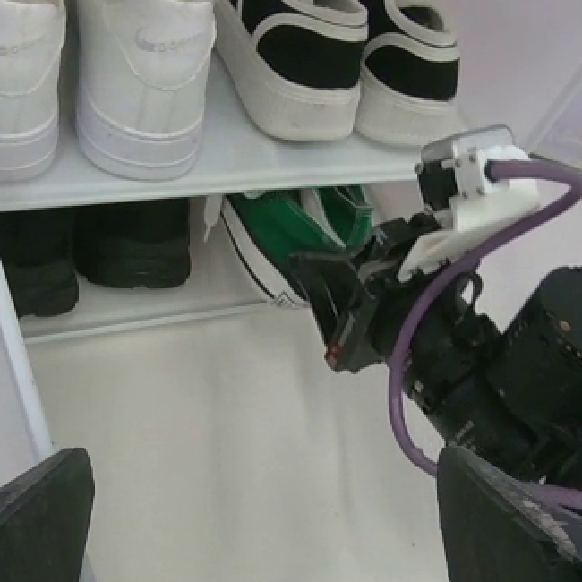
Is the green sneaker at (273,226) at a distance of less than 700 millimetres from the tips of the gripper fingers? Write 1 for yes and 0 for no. 1
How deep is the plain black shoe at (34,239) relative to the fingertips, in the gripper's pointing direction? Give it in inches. About 10.9 inches
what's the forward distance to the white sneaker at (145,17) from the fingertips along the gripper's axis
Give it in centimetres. About 27.0 centimetres
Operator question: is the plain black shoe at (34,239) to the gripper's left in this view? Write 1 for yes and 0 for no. 1
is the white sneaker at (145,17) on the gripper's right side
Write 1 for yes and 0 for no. 0
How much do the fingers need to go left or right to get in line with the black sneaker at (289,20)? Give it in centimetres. 1.7 centimetres to the right
